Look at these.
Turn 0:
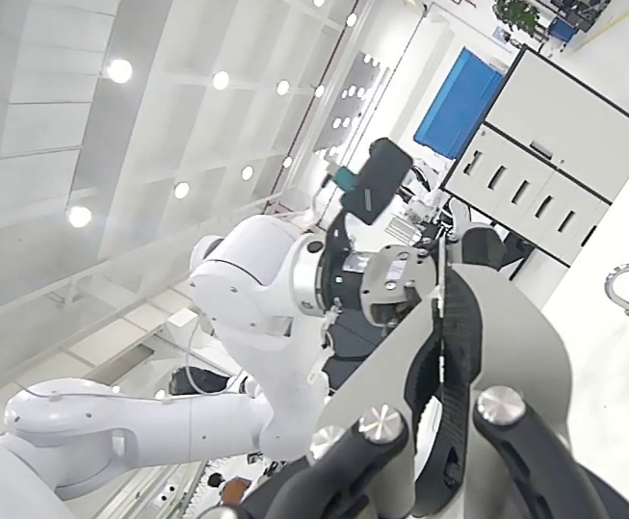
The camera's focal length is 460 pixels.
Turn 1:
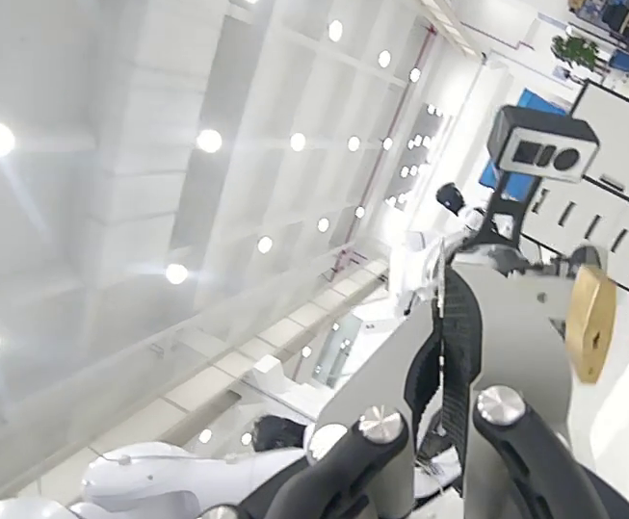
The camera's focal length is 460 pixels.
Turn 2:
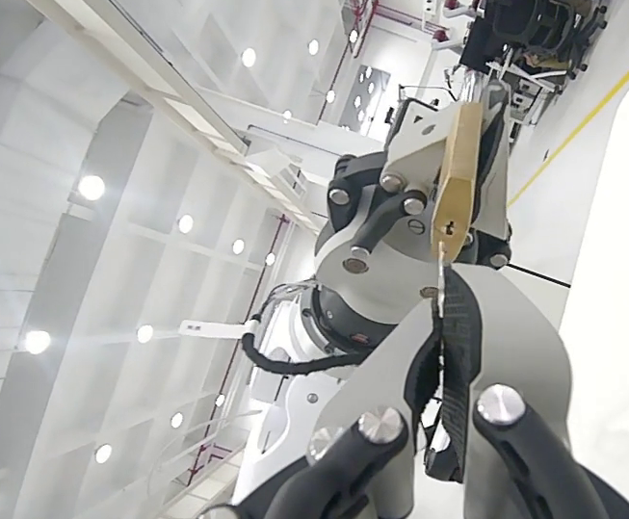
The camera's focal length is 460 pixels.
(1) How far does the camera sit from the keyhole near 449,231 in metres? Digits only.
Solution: 0.15
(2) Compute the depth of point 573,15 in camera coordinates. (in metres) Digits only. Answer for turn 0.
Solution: 5.28
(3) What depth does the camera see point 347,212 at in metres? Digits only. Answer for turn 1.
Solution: 6.80
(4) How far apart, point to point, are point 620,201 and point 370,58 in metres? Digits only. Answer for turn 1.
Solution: 4.64
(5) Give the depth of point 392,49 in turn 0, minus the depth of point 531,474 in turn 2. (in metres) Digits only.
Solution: 6.26
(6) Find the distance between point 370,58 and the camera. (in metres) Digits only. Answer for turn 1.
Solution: 5.80
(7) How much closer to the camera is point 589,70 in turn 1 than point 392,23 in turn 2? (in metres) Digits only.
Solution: 0.98
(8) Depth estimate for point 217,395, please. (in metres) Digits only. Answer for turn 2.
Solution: 6.60
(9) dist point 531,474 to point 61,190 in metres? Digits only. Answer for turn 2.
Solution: 4.30
